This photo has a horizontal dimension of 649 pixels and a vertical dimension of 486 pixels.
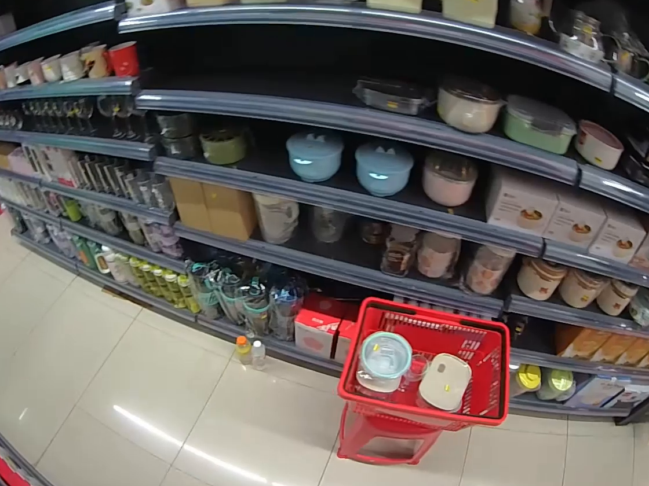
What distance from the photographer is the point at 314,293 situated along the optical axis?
1526mm

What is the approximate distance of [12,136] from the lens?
4.010ft

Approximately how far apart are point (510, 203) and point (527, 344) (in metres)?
1.336

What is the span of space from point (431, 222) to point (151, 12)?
0.922 m

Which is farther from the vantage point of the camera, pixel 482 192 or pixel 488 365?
pixel 488 365

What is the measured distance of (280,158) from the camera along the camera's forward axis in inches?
39.75

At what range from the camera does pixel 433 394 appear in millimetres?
946

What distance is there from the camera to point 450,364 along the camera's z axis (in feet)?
3.285

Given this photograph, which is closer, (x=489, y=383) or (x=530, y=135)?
(x=530, y=135)

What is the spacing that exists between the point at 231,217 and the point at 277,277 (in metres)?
0.340

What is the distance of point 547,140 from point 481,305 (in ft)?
1.874

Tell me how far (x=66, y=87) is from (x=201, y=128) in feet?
1.794

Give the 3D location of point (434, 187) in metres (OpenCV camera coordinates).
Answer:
(0.291, -0.141, 0.899)

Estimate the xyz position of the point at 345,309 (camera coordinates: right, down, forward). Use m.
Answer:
(0.089, 0.275, 1.458)

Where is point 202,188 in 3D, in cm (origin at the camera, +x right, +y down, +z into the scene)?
(-38.7, -17.4, 108.1)

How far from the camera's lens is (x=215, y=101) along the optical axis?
79.2cm

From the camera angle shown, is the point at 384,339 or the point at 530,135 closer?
the point at 530,135

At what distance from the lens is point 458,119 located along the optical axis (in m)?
0.725

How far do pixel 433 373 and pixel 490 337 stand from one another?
0.732 ft

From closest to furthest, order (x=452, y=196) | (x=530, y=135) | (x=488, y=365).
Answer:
(x=530, y=135) < (x=452, y=196) < (x=488, y=365)

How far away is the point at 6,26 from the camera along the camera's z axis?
880mm

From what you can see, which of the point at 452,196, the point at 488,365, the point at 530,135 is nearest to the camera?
the point at 530,135

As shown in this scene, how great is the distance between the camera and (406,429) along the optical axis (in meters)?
1.020
